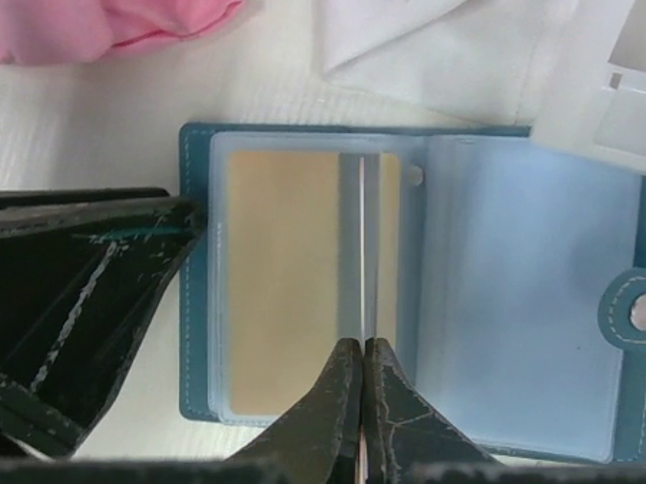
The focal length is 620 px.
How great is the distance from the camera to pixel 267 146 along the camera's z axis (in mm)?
205

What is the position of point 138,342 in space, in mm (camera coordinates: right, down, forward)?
(-54, 30, 186)

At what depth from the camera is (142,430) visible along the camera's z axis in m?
0.232

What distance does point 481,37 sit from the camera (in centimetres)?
18.6

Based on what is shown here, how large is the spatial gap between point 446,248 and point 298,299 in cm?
5.2

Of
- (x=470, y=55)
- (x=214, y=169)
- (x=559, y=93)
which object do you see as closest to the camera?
(x=559, y=93)

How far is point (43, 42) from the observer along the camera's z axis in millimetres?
196

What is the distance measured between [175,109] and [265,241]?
57mm

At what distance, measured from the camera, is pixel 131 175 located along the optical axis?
22.5 cm

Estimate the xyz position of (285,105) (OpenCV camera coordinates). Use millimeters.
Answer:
(-12, -45, 211)

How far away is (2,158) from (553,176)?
0.195 metres

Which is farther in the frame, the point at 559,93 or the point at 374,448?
the point at 559,93

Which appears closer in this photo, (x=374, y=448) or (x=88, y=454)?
(x=374, y=448)

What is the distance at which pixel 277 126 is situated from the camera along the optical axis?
212 millimetres

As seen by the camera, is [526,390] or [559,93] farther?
[526,390]

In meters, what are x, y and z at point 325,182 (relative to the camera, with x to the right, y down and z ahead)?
(0.001, -0.019, 0.197)

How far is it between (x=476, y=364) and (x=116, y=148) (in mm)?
146

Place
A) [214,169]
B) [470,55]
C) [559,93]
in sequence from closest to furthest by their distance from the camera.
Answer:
[559,93] < [470,55] < [214,169]

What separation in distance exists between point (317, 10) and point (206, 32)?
3.7cm

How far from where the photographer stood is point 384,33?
0.187 meters

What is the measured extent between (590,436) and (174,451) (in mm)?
149

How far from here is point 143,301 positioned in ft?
0.627

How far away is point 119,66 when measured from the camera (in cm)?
22.3
